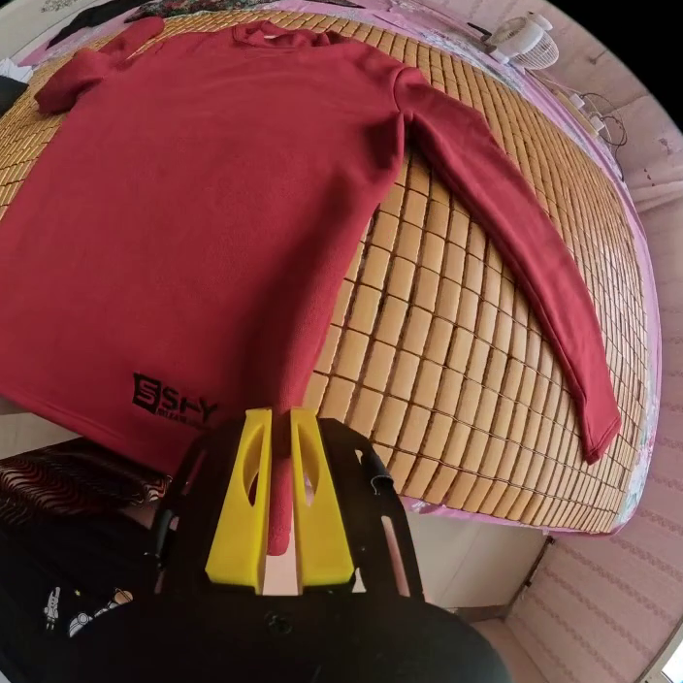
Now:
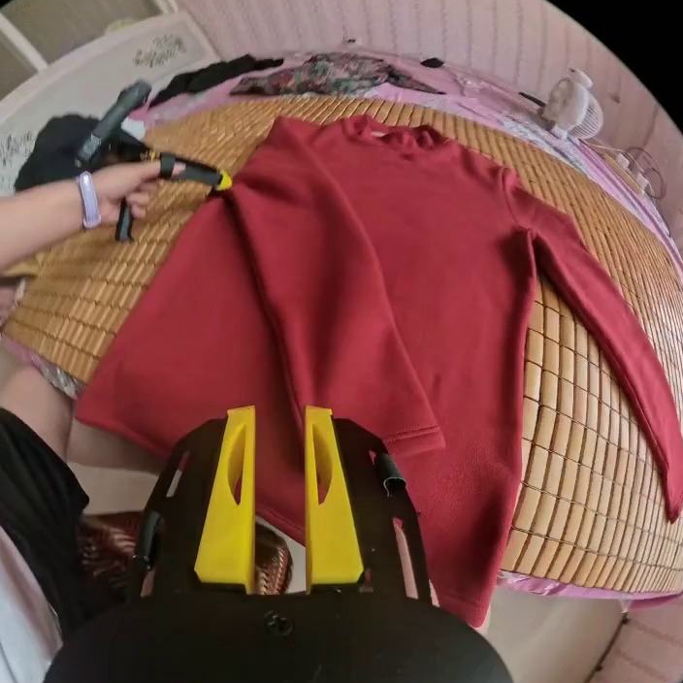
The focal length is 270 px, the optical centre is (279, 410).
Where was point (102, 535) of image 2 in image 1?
out of view
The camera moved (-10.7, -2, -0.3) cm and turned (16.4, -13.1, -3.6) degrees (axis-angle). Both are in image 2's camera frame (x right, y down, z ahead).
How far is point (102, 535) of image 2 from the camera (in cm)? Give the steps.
Match in image 1: out of view, so can't triangulate
Estimated depth ≈ 32.6 cm
